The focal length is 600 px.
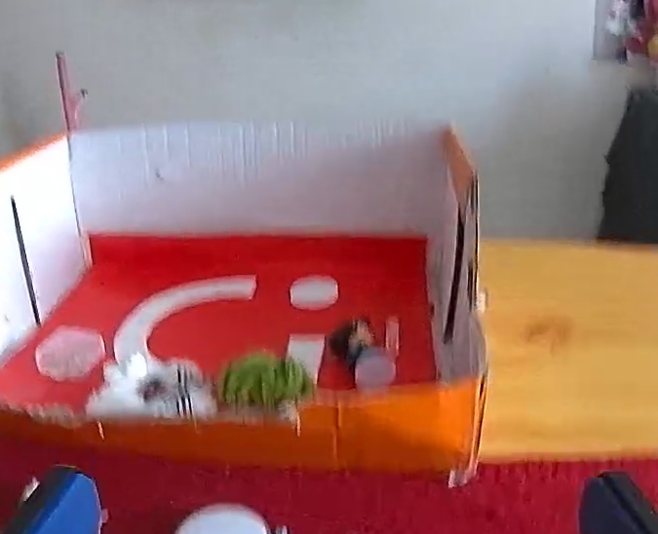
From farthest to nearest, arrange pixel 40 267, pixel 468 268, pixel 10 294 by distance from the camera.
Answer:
1. pixel 40 267
2. pixel 10 294
3. pixel 468 268

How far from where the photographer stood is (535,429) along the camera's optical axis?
0.930 feet

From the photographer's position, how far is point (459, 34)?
123.2 cm

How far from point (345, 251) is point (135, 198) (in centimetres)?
16.0

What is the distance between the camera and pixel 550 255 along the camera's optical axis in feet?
1.558

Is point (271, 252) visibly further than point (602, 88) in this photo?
No

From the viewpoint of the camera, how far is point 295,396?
27.0cm

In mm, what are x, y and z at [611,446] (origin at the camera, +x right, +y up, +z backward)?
(141, -88, -266)

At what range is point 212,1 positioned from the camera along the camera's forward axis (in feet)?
4.173

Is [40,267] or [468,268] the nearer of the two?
[468,268]

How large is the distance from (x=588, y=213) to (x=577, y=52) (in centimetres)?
39.4

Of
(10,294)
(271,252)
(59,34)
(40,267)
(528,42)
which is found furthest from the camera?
(59,34)

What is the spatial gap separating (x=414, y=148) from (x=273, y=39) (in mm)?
1016

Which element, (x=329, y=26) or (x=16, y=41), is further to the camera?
(x=16, y=41)

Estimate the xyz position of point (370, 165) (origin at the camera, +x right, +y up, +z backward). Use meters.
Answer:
(0.028, 0.069, -0.404)

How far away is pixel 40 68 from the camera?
139.4 cm

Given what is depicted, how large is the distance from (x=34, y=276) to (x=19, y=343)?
0.160 ft

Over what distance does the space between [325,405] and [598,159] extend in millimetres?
1289

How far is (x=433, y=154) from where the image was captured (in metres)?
0.393

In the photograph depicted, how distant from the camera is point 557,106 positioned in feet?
4.144

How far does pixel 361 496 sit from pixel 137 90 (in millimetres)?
1355

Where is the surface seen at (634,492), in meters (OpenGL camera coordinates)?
(0.053, -0.038, -0.090)

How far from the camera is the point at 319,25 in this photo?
1.267 m
